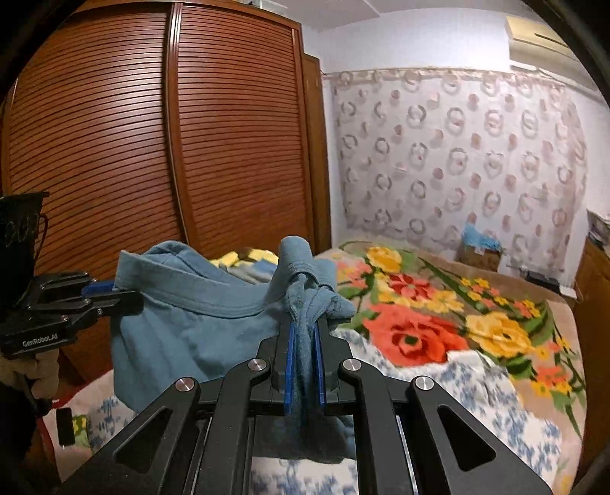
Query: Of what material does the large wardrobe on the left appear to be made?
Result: Reddish-brown wood
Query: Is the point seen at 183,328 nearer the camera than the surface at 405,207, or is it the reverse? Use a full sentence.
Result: In this photo, of the point seen at 183,328 and the surface at 405,207, the one closer to the camera is the point seen at 183,328.
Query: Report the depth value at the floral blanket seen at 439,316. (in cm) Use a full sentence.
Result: In this image, the depth of the floral blanket seen at 439,316 is roughly 78.9 centimetres.
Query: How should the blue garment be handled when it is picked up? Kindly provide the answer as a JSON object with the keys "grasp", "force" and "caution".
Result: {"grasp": "pinch a fold of the fabric between the two fingers", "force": "gentle but firm enough to prevent slipping", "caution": "avoid catching the bedding along with the garment"}
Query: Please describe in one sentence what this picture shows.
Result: A black gripper is positioned before a blue garment in a bedroom that contains a bed with floral coverings, a wooden wardrobe and a patterned curtain.
